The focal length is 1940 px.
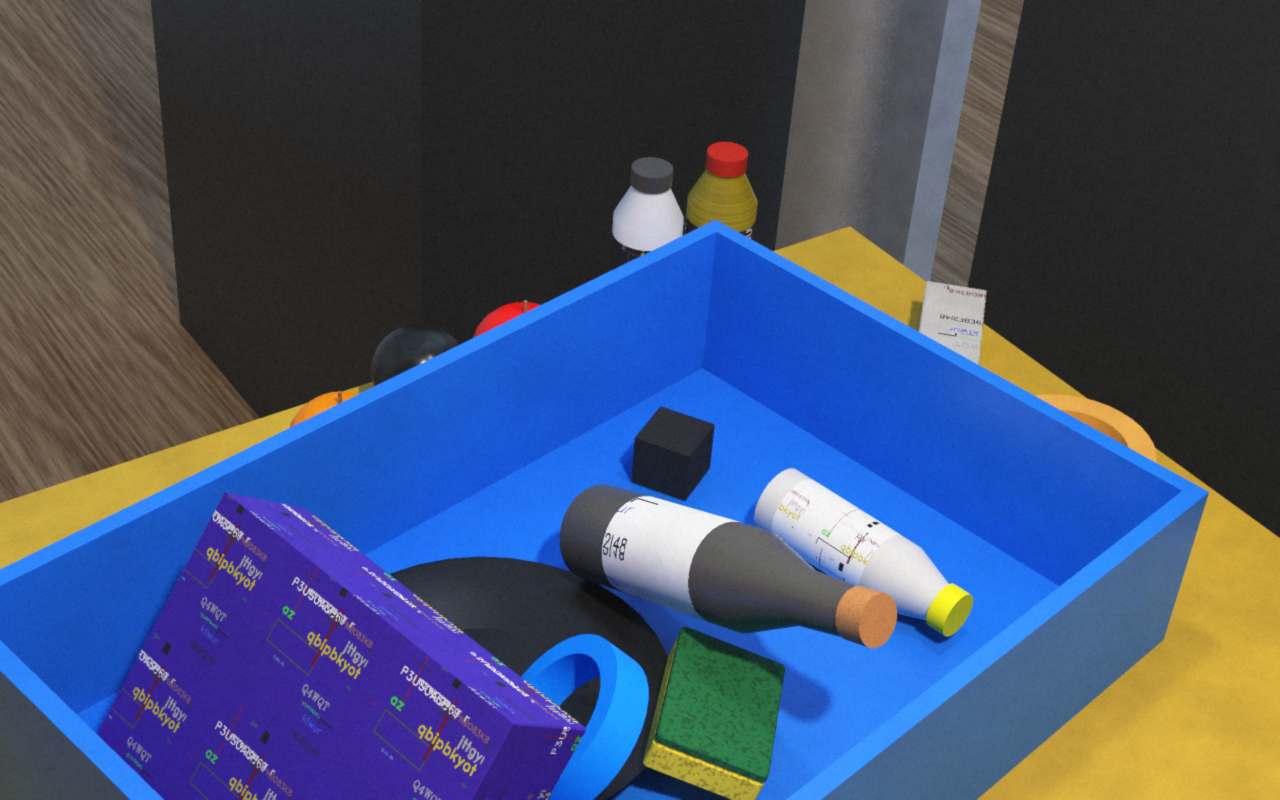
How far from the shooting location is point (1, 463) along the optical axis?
2679 millimetres

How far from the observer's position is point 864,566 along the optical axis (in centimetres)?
120.1

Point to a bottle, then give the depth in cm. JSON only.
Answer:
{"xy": [859, 550], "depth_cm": 120.4}

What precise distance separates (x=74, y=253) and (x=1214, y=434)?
2087 millimetres

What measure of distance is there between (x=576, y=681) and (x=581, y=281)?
1.294 metres

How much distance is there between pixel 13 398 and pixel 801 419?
175.8 cm

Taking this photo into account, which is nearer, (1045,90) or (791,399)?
(791,399)

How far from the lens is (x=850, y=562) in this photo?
1207 mm

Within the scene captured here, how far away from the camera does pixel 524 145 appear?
217.1cm

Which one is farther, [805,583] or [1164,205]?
[1164,205]

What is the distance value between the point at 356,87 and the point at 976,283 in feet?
2.607

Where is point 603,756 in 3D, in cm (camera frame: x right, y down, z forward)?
(-1.9, 18.4, 100.2)

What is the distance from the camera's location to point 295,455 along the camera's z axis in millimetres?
1139

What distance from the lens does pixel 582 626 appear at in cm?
117.5

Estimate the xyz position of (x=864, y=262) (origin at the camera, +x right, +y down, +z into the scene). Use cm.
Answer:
(18.1, -11.1, 155.9)

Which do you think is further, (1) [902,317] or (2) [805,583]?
(1) [902,317]

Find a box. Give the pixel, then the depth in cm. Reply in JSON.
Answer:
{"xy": [322, 681], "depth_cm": 95.0}

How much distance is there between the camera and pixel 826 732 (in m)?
1.133

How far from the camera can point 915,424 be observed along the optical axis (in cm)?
128.6
